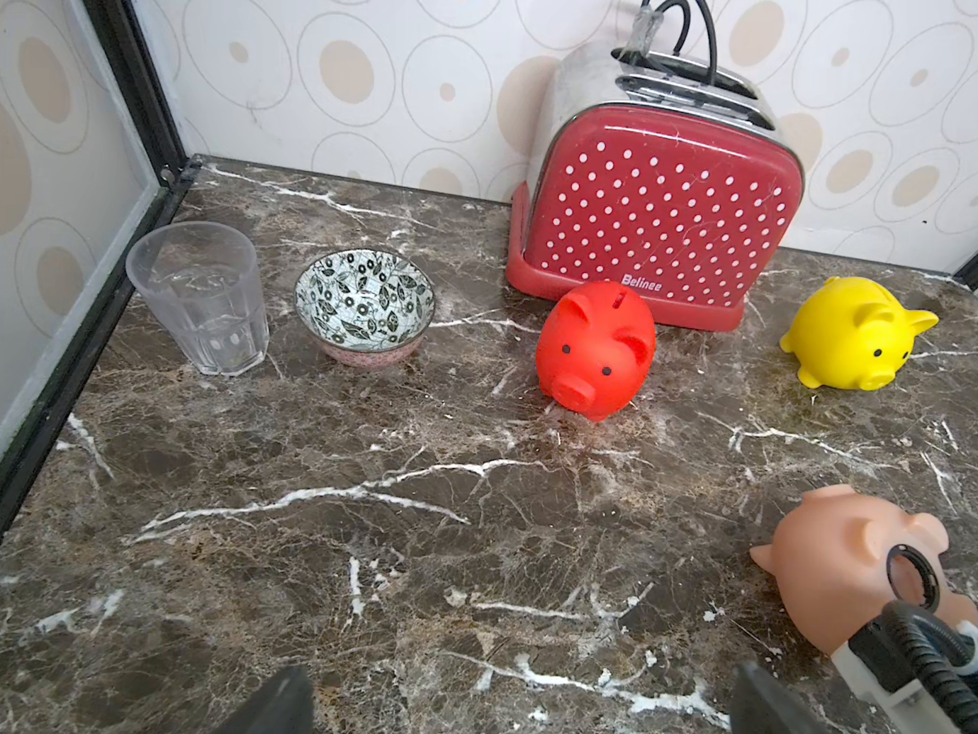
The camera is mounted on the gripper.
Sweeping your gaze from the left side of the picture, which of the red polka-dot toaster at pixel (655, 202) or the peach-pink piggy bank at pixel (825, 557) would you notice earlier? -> The red polka-dot toaster
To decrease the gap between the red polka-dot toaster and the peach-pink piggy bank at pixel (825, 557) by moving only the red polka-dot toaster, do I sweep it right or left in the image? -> Right
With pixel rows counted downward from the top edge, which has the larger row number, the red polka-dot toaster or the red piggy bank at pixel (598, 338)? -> The red piggy bank
